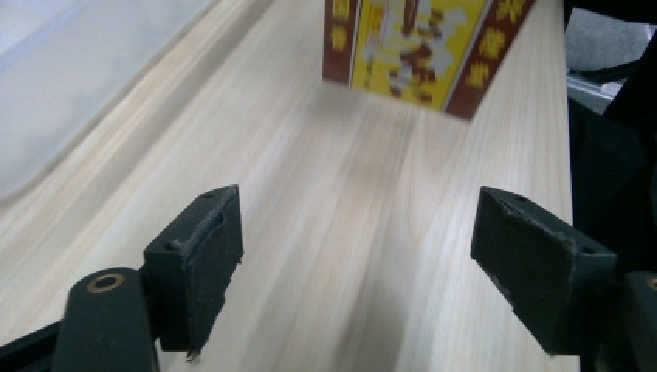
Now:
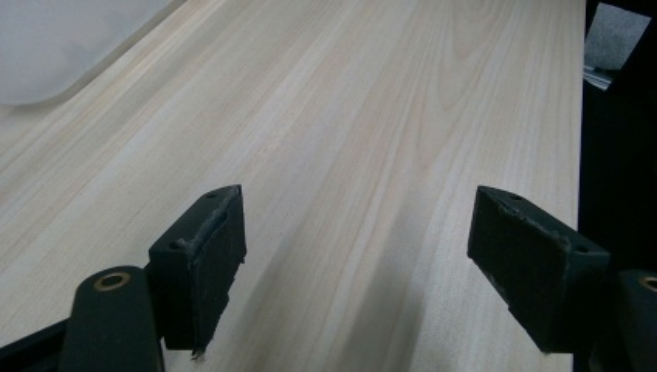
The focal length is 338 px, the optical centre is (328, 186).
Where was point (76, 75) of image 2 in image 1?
[39, 165]
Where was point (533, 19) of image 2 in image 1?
[516, 61]
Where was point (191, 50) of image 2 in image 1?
[164, 121]
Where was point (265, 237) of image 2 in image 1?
[254, 340]
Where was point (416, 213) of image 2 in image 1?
[411, 296]
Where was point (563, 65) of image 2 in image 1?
[548, 112]
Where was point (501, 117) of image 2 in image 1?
[491, 175]
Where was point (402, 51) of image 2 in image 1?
[386, 108]
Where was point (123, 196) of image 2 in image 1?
hidden
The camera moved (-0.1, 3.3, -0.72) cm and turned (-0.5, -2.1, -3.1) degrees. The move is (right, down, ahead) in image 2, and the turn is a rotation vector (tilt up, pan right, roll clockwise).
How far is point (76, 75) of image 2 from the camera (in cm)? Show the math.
Match in image 1: (39, 165)
Lens distortion: small
With the camera's turn undone = (39, 165) rotated by (0.5, 2.1, 3.1) degrees = (61, 148)
Parallax in y = 148 − 75 = 73 px
Pixels from centre = 148 − 186 = -38 px
Depth = (focal length × move down − pixels from centre × move ahead) / parallax = (338 × 3.3 − (-38) × (-0.72)) / 73 = (1115.4 − 27.36) / 73 = 1088.04 / 73 = 14.9 cm
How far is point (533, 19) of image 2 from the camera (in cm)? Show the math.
Match in image 1: (516, 61)
Lens distortion: small
With the camera's turn undone = (516, 61) rotated by (0.5, 2.1, 3.1) degrees = (540, 66)
Parallax in y = 66 − 19 = 47 px
Pixels from centre = 66 − 186 = -120 px
Depth = (focal length × move down − pixels from centre × move ahead) / parallax = (338 × 3.3 − (-120) × (-0.72)) / 47 = (1115.4 − 86.4) / 47 = 1029 / 47 = 21.9 cm
